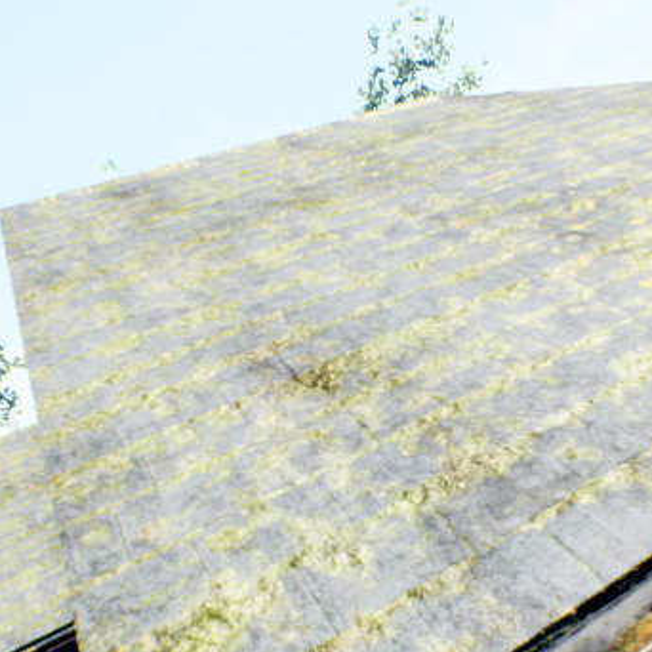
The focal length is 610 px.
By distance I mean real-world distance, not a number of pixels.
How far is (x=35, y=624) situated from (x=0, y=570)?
5.85ft

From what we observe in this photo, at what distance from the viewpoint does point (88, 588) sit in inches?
79.1

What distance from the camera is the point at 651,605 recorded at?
165 cm

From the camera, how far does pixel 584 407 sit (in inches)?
90.8

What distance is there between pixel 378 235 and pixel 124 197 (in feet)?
11.1

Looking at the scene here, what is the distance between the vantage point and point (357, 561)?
1862 millimetres

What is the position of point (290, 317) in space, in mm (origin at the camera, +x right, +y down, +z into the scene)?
(-184, -31, 3534)

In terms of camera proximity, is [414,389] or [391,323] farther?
[391,323]

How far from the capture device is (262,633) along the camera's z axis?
66.9 inches

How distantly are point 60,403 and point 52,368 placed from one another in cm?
43

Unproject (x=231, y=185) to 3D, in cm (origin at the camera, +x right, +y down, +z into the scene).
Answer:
(-89, -133, 641)

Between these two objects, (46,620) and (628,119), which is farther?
(46,620)

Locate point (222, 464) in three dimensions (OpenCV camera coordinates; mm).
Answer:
(-409, 564, 2457)

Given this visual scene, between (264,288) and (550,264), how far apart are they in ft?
5.74

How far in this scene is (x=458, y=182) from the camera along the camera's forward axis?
5.22 meters

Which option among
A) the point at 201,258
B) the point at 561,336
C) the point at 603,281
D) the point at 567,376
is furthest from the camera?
the point at 201,258

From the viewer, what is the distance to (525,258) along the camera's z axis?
365cm

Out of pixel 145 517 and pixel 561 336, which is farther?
pixel 561 336

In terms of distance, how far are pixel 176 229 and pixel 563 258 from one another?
10.6 feet

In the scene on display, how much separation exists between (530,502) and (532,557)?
0.78 ft

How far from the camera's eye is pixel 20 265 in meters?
5.29

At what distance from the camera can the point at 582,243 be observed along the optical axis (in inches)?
145

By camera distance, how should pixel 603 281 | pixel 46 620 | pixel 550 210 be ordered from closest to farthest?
pixel 603 281 < pixel 550 210 < pixel 46 620
